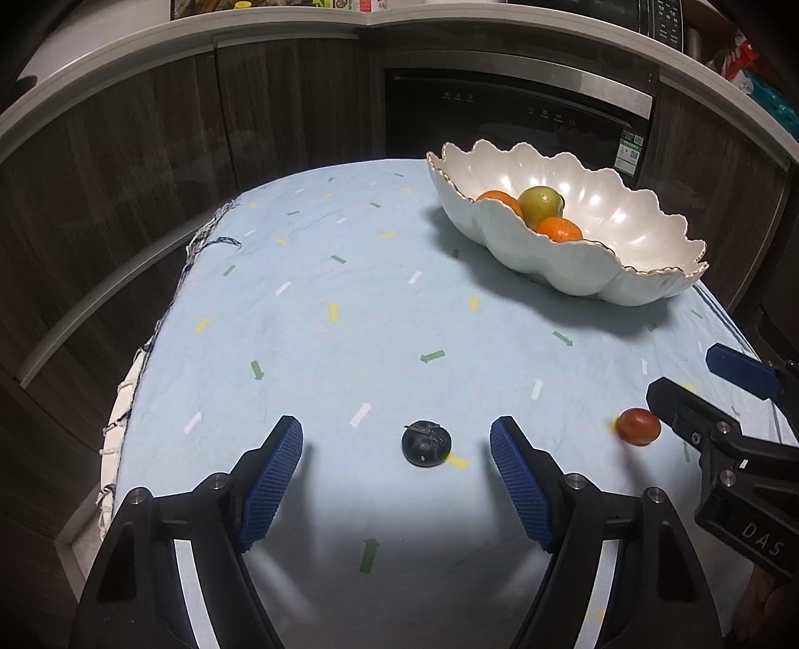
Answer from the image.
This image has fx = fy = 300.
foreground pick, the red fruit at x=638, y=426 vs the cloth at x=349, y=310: red fruit
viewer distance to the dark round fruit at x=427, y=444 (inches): 4.9
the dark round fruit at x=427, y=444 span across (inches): 0.9
